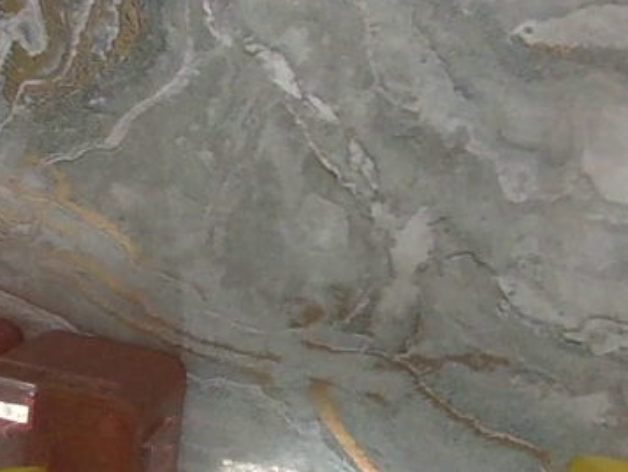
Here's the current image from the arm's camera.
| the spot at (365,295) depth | 10.5 cm. |
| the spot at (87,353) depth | 10.3 cm. |
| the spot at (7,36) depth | 10.8 cm. |
